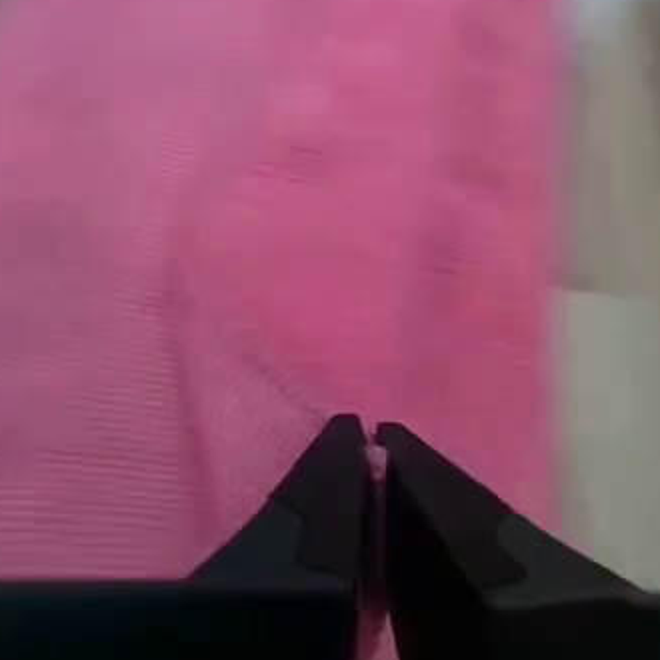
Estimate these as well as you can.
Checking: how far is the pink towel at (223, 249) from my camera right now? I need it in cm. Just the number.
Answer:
14.2
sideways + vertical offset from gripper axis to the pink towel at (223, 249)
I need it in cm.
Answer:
3.0 left and 2.3 up
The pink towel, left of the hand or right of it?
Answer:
left
